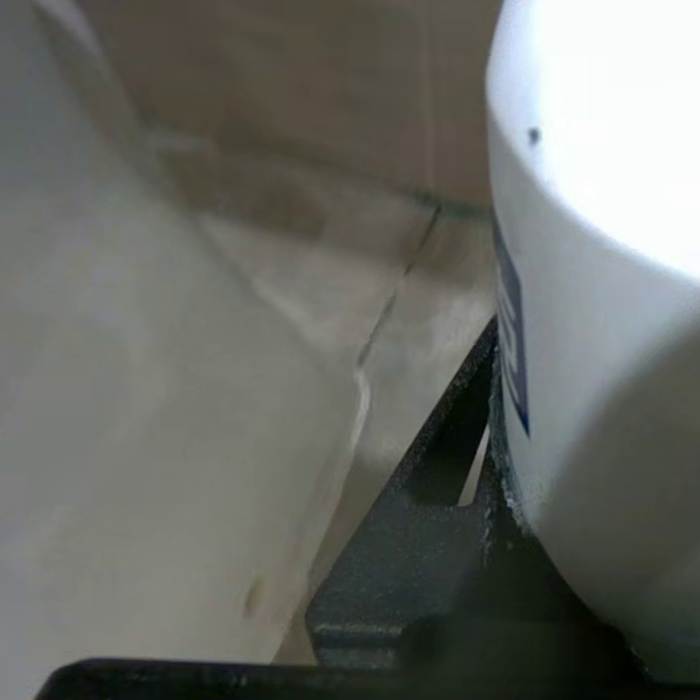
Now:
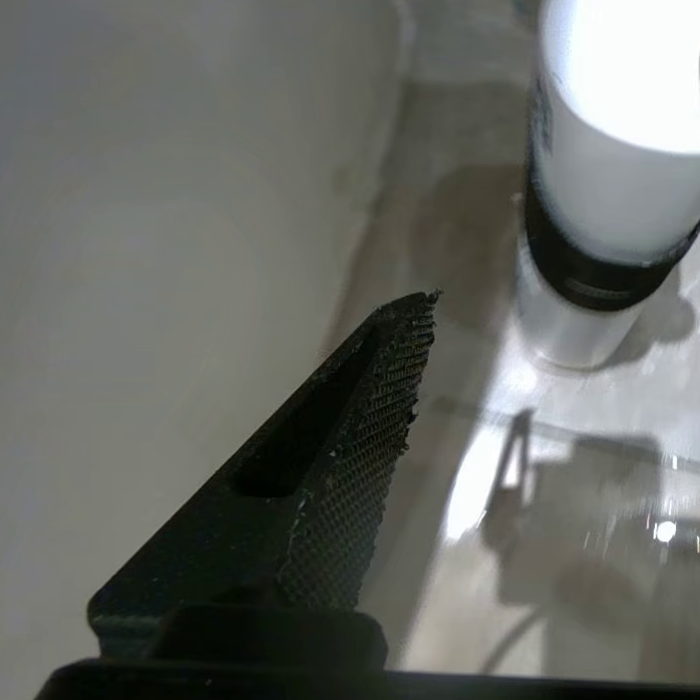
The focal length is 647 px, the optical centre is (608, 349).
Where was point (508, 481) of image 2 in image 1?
out of view
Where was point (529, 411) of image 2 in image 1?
out of view
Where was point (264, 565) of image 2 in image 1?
on the gripper
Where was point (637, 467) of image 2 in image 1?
out of view
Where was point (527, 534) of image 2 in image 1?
out of view
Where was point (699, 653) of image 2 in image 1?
out of view
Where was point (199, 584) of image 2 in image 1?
on the gripper
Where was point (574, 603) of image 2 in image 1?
out of view
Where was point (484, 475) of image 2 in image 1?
out of view
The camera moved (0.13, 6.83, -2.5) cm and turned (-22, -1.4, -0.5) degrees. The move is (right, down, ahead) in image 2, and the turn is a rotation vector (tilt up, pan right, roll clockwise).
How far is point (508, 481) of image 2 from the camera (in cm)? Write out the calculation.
Same point in image 1: out of view, so can't triangulate
Estimated depth ≈ 33.4 cm
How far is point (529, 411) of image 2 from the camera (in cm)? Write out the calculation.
Same point in image 1: out of view, so can't triangulate
Estimated depth ≈ 34.3 cm
